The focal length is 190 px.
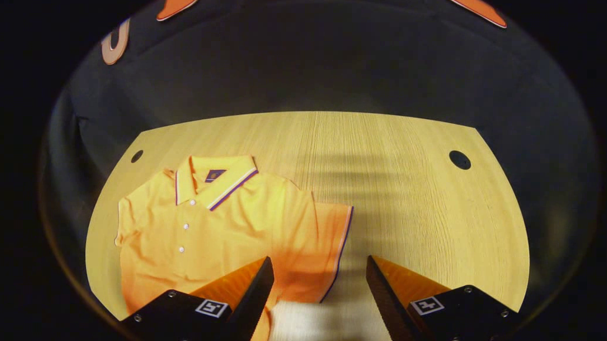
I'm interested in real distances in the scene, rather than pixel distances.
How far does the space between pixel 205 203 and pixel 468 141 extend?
1.790 feet

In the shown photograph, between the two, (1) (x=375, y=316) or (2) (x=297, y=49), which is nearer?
(1) (x=375, y=316)

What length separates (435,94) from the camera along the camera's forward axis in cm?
28.8

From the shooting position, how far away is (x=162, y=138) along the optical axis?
0.440 metres

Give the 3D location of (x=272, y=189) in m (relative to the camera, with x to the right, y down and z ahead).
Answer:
(-0.045, 0.031, 0.270)

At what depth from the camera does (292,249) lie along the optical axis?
0.698 feet

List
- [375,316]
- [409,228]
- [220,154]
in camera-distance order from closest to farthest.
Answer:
[375,316], [409,228], [220,154]

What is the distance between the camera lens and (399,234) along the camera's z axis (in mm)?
199

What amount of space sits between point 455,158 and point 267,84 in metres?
0.405

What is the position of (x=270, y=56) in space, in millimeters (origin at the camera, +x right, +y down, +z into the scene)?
(-65, -238, 285)

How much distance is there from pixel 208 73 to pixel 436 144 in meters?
0.497

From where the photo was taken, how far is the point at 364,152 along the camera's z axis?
30.3cm

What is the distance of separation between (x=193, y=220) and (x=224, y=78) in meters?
0.322

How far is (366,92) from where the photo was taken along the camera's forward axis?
334 millimetres

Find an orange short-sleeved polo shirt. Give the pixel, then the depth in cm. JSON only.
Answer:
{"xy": [232, 230], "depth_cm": 23.9}

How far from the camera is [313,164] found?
29.7 centimetres

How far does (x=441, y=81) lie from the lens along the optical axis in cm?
25.4

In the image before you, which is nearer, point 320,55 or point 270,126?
point 320,55

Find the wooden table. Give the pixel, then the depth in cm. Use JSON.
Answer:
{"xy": [420, 201], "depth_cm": 22.6}
